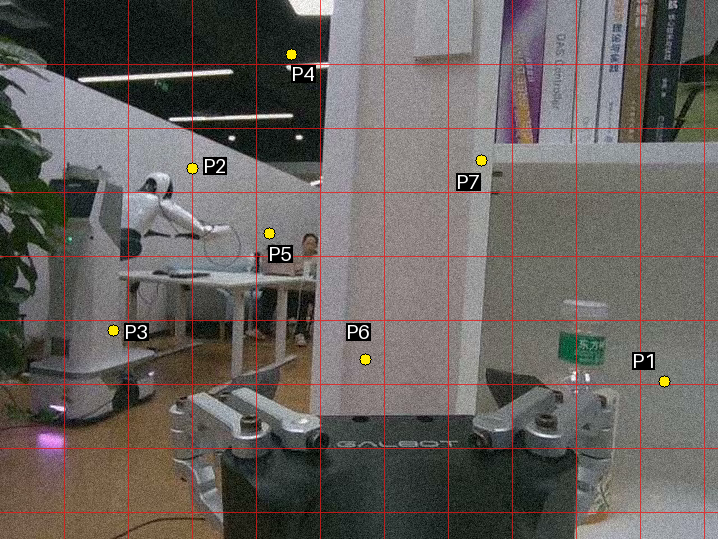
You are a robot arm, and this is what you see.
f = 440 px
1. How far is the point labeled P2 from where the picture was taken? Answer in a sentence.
In camera coordinates, the point labeled P2 has a depth of 4.69 m.
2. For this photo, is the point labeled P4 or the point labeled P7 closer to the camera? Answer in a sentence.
Of the two, the point labeled P4 and the point labeled P7, the one nearest the camera is the point labeled P7.
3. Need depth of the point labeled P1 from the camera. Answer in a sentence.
The distance from the camera to the point labeled P1 comes out to 0.58 m.
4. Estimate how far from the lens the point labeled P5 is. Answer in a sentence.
The point labeled P5 lies at roughly 6.01 m from the camera.
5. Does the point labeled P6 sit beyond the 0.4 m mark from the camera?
Yes.
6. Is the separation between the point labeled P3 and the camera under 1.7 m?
No.
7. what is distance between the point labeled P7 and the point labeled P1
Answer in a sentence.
The vector from the point labeled P7 to the point labeled P1 has a length of 0.42 m.
